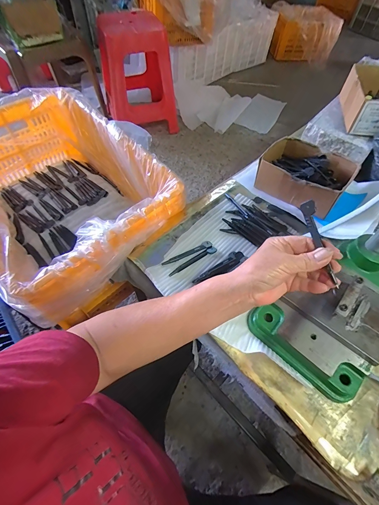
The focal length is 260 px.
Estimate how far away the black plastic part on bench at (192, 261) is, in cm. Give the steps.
Edges: (169, 274), (216, 249)
True size: about 9.3 cm
Size in the image = sqrt((216 - 169)^2 + (274 - 249)^2) = 53 px
Depth = focal length * true size / size in the image = 260 * 9.3 / 53 = 45.6 cm
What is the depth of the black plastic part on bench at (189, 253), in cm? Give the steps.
Edges: (161, 265), (211, 242)
True size: about 9.6 cm
Size in the image = sqrt((211 - 161)^2 + (265 - 242)^2) = 55 px
Depth = focal length * true size / size in the image = 260 * 9.6 / 55 = 45.4 cm
